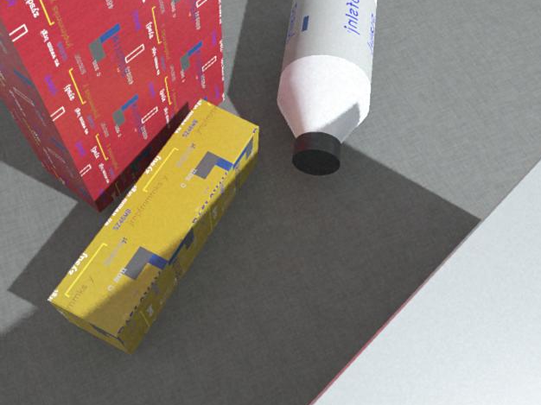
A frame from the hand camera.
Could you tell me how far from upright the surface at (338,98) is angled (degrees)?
55°
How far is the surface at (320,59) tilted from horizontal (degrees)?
13°
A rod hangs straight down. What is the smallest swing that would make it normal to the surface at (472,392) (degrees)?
0°
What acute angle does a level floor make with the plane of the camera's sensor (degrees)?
27°
